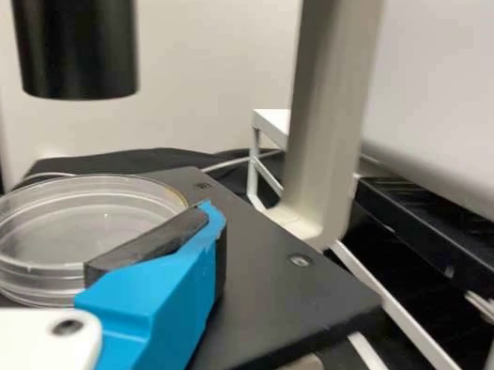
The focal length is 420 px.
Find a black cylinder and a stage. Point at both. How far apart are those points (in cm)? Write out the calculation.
Black cylinder: pixel (74, 27), depth ≈ 13.5 cm
Stage: pixel (286, 299), depth ≈ 16.3 cm
Gap in the image plane ≈ 12.0 cm
Depth gap = 16.3 − 13.5 = 2.8 cm
Distance = √(gap in the image plane² + depth gap²) = √(12.0² + 2.8²) = 12.3 cm
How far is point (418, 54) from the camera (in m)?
0.291
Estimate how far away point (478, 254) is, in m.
0.245
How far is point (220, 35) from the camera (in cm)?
84.0
